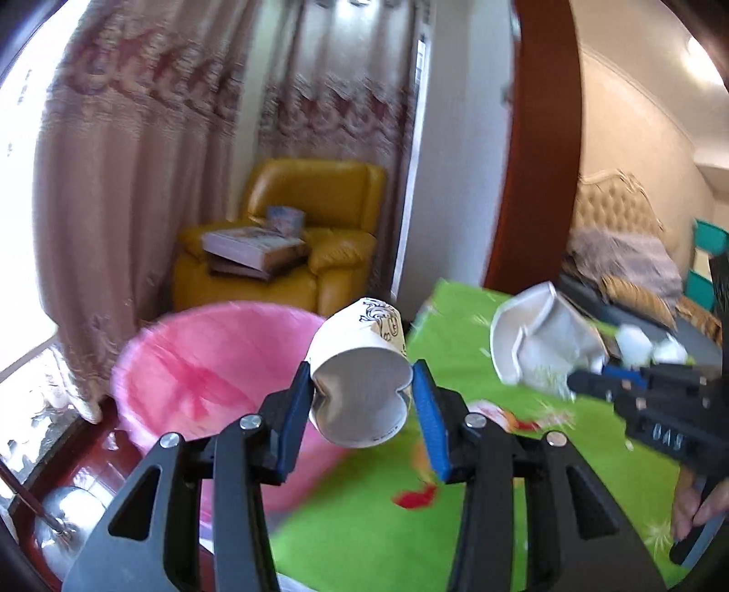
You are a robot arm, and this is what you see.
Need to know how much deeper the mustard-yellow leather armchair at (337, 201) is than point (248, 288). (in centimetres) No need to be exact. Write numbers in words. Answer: Fifty centimetres
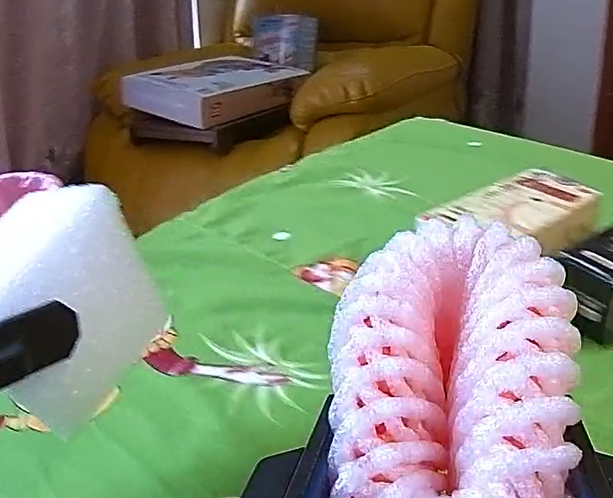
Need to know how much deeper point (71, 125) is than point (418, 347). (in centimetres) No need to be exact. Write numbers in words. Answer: One hundred forty-five centimetres
